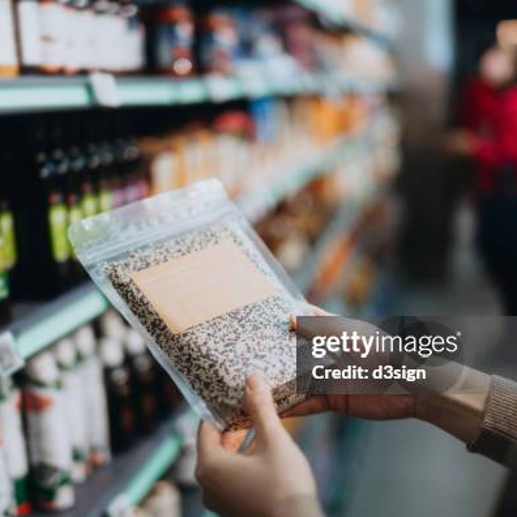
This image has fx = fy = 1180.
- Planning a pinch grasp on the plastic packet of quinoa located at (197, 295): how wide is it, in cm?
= 14.7
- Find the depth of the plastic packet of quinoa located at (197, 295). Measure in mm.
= 1128
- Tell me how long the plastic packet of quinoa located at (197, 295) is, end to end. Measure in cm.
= 25.0
